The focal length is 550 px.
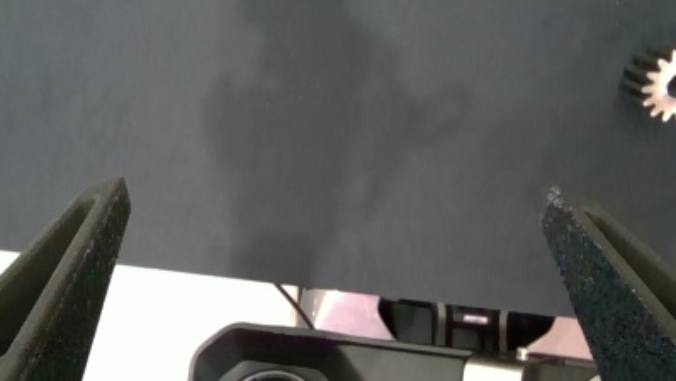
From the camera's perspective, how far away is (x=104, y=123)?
345 millimetres

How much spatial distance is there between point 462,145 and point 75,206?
293 millimetres

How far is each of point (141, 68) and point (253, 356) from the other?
0.248 meters

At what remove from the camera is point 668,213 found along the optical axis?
39.0cm

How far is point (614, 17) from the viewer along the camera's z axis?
341mm

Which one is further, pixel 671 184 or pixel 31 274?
pixel 671 184

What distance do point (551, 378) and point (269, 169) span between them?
0.336 metres

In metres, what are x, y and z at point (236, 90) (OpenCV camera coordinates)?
(-0.064, -0.062, 0.343)

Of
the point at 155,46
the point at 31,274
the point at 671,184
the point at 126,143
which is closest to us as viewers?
the point at 31,274

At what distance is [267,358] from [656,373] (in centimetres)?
39.5

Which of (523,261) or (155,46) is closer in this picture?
(155,46)

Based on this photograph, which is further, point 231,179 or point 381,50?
point 231,179

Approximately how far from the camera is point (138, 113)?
344mm

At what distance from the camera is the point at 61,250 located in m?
0.097

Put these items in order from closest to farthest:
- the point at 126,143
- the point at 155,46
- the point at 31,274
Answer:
the point at 31,274
the point at 155,46
the point at 126,143

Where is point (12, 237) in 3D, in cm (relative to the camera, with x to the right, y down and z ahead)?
(-23.1, 3.3, 37.0)

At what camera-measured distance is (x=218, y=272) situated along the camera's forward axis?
391 mm

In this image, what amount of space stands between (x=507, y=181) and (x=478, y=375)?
0.194m

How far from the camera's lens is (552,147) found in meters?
0.368

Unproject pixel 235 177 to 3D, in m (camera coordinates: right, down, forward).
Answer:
(-0.069, -0.008, 0.365)

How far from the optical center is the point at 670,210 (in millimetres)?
389

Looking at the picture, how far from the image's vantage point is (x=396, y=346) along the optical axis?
0.474 m

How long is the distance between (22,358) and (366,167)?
304mm
